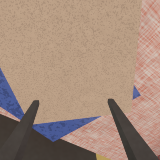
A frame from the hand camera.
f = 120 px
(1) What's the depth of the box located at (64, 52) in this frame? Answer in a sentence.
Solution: The range from the camera to the box located at (64, 52) is 17.8cm.
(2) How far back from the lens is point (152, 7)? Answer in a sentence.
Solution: In this image, the depth of point (152, 7) is roughly 23.9cm.
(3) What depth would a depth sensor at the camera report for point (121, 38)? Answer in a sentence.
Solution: The range from the camera to point (121, 38) is 17.3cm.
